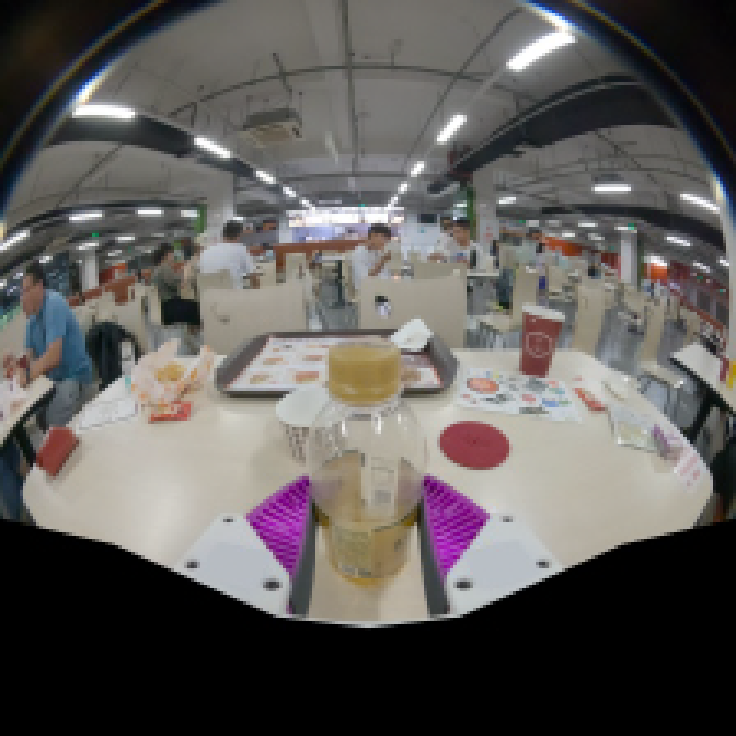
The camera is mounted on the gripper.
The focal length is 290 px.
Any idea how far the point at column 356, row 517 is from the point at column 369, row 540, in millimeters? 16 mm
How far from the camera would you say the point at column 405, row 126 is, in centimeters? 382.7 cm
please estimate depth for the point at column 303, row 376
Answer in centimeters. 49.0 cm
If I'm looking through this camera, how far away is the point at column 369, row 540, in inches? 4.1 in
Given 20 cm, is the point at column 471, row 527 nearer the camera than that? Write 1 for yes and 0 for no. 1
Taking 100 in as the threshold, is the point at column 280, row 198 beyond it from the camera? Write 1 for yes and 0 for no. 1
